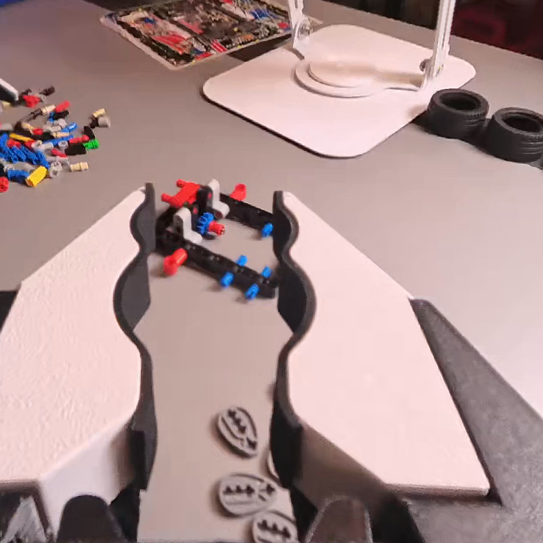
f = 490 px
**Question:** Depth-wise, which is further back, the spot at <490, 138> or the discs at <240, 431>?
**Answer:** The more distant is the spot at <490, 138>.

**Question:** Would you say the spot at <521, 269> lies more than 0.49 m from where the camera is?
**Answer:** nope

